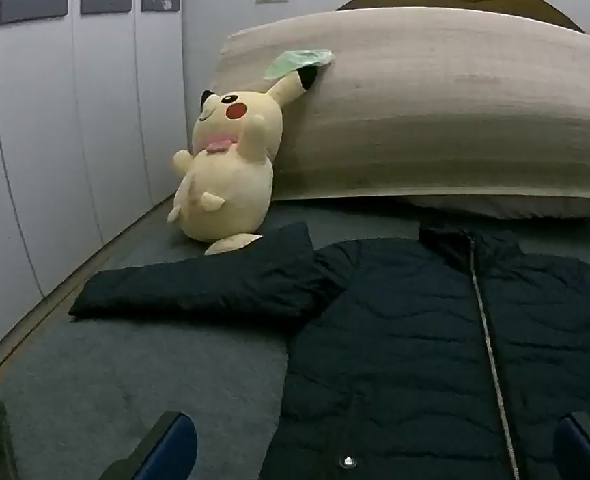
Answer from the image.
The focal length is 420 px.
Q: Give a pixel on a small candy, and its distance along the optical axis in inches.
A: I can't spot any small candy.
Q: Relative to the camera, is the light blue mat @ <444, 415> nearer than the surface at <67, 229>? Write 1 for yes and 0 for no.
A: There isn't a light blue mat in this view.
